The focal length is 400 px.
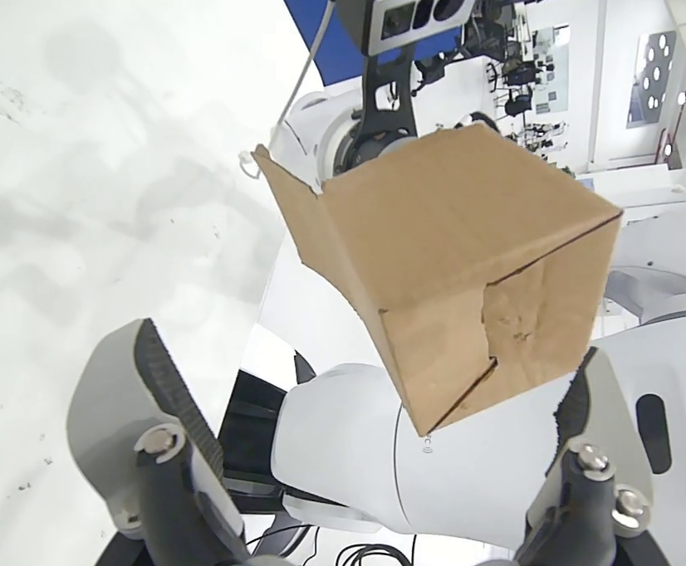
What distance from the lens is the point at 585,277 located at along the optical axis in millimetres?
124

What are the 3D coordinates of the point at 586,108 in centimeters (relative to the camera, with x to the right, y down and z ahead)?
(377.4, -273.8, 609.7)

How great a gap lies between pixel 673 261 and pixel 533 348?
1.344 ft

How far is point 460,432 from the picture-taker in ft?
1.382

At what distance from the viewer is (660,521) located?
0.269 metres

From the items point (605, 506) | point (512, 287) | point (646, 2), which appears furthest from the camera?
point (646, 2)

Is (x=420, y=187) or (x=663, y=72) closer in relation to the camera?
(x=420, y=187)

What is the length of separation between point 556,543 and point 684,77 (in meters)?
7.788

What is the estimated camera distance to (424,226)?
13.7 cm

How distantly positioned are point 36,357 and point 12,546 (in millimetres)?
127

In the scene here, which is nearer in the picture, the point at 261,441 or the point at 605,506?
the point at 605,506

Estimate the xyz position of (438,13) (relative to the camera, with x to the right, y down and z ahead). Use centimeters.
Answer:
(4.6, -13.0, 20.1)

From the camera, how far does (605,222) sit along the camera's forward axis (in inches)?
4.44

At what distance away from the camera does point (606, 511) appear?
0.213ft

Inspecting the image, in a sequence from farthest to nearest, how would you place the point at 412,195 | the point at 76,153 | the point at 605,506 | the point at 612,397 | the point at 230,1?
the point at 230,1, the point at 76,153, the point at 412,195, the point at 612,397, the point at 605,506

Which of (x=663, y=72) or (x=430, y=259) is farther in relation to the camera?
(x=663, y=72)

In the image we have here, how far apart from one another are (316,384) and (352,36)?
44.7 cm

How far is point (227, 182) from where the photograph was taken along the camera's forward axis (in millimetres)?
469

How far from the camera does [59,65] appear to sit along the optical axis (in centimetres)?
32.1

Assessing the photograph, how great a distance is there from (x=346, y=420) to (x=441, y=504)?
154 millimetres

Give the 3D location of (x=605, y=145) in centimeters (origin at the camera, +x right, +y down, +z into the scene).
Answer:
(423.5, -225.0, 625.6)

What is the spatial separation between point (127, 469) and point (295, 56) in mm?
638

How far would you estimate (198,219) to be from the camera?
16.85 inches
